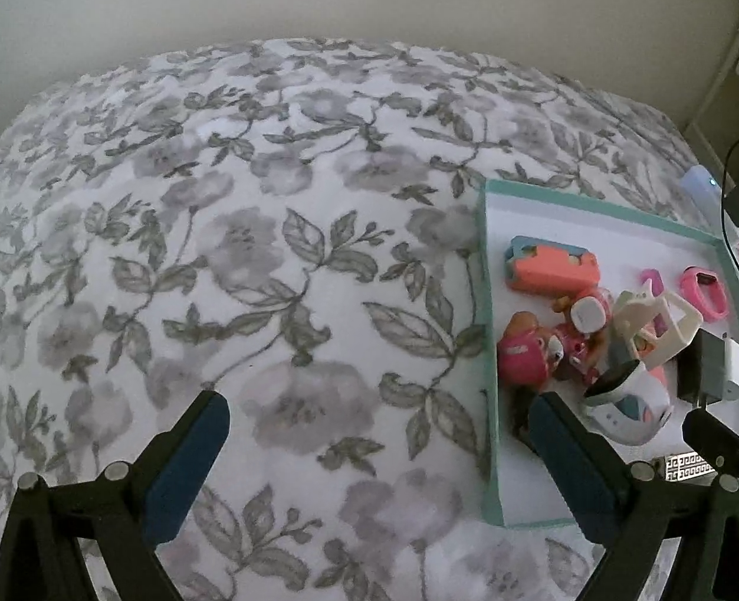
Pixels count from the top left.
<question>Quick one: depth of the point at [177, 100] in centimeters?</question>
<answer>It's 35.2 cm away.</answer>
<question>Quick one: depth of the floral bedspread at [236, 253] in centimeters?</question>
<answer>It's 24.9 cm away.</answer>
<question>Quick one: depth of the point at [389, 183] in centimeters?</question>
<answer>It's 28.4 cm away.</answer>
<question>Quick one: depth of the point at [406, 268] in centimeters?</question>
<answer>It's 24.8 cm away.</answer>
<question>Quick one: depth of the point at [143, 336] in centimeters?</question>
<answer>It's 21.6 cm away.</answer>
